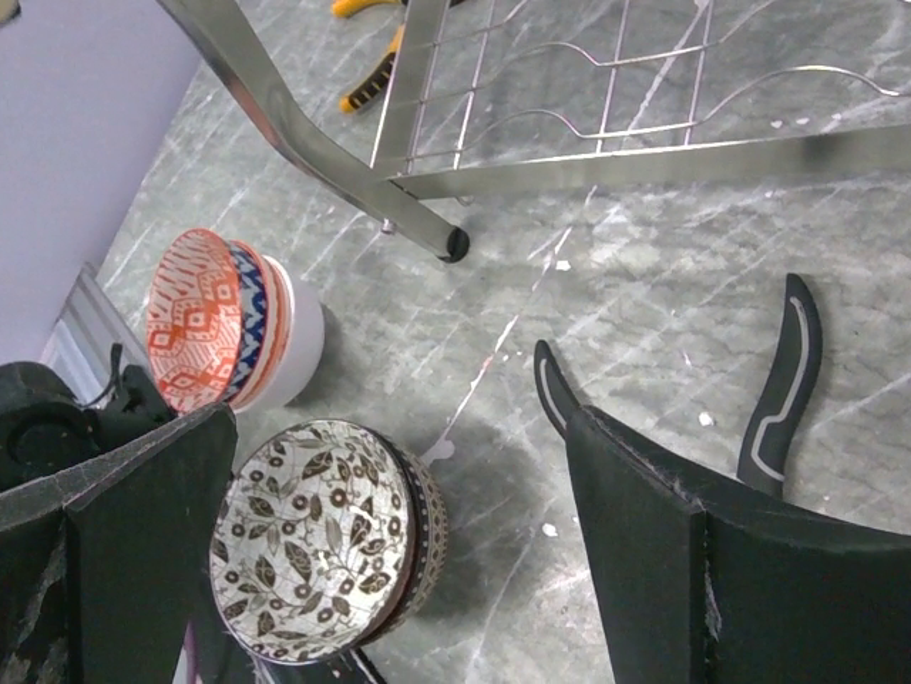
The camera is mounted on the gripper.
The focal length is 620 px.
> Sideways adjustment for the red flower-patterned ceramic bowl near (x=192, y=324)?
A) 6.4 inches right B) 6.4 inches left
B
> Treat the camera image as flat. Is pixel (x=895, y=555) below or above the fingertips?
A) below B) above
A
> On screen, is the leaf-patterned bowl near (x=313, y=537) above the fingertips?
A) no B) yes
A
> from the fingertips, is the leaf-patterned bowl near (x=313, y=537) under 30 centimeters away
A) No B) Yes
B
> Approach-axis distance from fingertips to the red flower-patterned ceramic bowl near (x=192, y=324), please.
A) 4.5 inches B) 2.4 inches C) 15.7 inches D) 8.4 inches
D
